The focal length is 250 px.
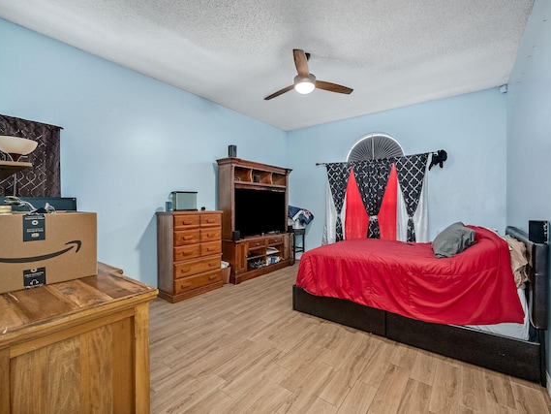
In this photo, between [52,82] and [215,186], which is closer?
[52,82]

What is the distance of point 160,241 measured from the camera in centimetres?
335

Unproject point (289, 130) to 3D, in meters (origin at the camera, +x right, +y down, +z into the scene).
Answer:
(0.32, -1.73, 5.55)

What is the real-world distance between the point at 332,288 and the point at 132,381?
187 cm

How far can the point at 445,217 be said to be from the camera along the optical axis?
3709mm

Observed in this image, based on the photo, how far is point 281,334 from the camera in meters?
2.34

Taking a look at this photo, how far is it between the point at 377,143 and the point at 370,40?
2232mm

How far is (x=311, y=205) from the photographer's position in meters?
5.17

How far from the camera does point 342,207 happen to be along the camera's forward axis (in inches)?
182

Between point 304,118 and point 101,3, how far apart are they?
3.39 m

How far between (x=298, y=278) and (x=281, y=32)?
2.50 meters

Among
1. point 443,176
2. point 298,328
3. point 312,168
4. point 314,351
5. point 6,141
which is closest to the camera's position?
point 6,141

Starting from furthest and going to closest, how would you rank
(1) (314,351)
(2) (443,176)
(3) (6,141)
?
(2) (443,176), (1) (314,351), (3) (6,141)

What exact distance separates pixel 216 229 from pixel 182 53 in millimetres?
2187

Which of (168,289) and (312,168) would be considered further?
(312,168)

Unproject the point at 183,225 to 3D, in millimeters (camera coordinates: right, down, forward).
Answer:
(-1175, 237, 3214)

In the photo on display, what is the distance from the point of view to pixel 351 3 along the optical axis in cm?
198

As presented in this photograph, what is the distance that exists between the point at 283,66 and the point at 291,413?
3275 mm

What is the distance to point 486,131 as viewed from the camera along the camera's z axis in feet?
11.1

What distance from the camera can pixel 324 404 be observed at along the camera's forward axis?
152cm

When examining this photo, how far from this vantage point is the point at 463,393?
1562mm

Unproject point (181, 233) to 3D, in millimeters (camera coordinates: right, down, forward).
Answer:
(-1193, 335, 3197)
